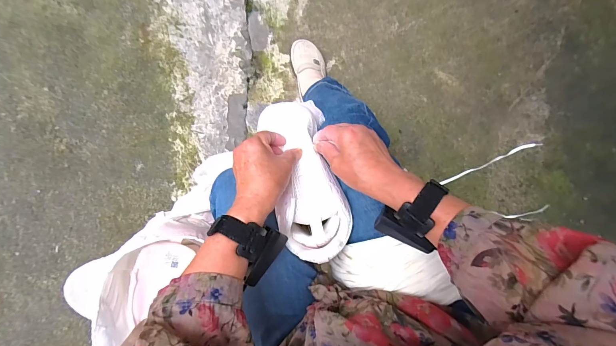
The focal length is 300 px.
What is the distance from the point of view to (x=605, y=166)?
33.11 inches

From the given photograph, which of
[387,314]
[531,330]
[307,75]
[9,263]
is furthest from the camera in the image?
[9,263]

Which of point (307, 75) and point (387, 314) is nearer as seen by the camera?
point (387, 314)

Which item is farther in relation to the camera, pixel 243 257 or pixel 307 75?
pixel 307 75

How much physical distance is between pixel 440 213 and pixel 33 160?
3.853 ft

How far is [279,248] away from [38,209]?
966mm

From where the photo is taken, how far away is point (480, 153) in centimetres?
84.5

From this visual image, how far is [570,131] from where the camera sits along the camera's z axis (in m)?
0.84

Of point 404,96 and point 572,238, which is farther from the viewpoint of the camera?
point 404,96

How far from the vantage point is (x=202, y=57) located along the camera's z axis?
88.5 cm

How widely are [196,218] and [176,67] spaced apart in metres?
0.63

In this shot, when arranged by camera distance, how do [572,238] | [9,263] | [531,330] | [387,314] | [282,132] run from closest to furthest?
1. [531,330]
2. [572,238]
3. [387,314]
4. [282,132]
5. [9,263]

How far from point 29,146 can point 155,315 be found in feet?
3.43

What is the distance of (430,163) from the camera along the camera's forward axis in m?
0.85

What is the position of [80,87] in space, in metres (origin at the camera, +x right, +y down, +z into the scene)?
(-0.696, -0.261, 0.925)

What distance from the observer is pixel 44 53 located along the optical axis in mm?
929

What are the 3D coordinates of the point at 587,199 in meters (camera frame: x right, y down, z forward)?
(0.760, 0.073, 0.837)

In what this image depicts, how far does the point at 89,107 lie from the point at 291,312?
0.90 meters

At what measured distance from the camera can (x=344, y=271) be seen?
0.45 meters

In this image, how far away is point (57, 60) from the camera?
93.0cm

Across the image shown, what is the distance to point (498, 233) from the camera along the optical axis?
268 millimetres

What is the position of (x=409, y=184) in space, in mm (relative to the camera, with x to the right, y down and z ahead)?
(104, 12, 315)
